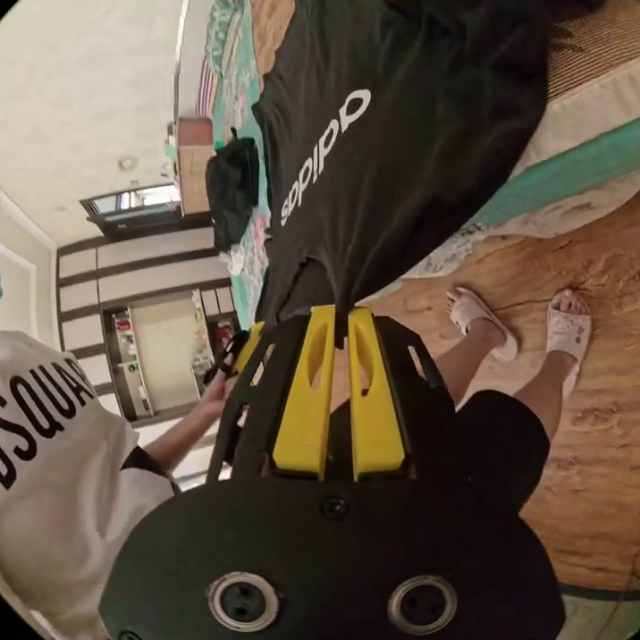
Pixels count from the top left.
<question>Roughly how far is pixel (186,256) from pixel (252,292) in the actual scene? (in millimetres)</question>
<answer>Approximately 2882 mm.</answer>
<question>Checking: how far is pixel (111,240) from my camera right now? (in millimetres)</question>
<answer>Looks like 2749 mm.</answer>
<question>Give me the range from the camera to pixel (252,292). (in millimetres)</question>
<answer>Pixel (252,292) sits about 922 mm away.</answer>
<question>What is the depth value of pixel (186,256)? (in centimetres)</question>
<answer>It's roughly 317.6 cm from the lens.</answer>
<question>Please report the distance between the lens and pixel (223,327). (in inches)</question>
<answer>About 136.3 in from the camera.</answer>
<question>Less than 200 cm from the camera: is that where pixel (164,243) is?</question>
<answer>No.</answer>
